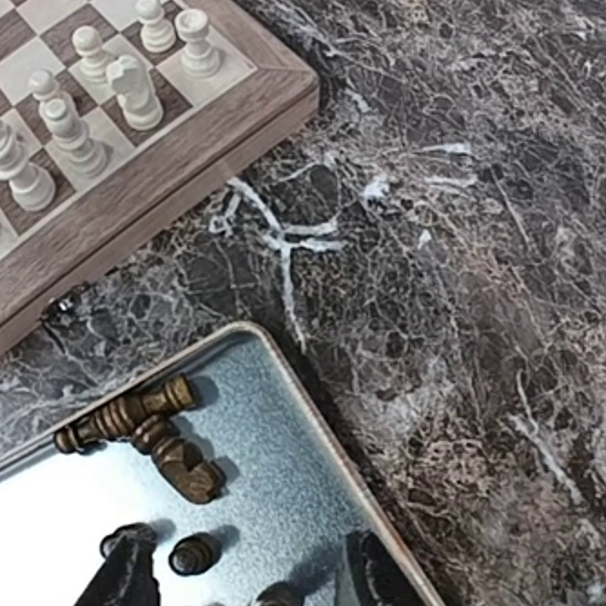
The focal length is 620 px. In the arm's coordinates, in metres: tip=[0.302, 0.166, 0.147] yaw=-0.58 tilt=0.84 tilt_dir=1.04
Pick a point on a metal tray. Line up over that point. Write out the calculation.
Metal tray: at (13, 534)
Going straight down, the gripper lands at: (269, 522)
Error right in the image ≈ -0.104 m
Error up in the image ≈ -0.009 m
Image right, in the arm's axes = (cos(yaw), sin(yaw)) = (cos(-0.58), sin(-0.58)) = (0.836, -0.548)
Image up, in the arm's axes = (-sin(yaw), cos(yaw)) = (0.548, 0.836)
Move = error right · image right + error up · image up = -0.104 · (0.836, -0.548) + (-0.009) · (0.548, 0.836) = (-0.092, 0.049) m
New position = tip + move = (0.302, 0.166) + (-0.092, 0.049) = (0.210, 0.215) m
Distance to move = √((-0.092)² + 0.049²) = 0.104 m
Already lined up (within 0.02 m)? 0.104 ≥ 0.02, so no
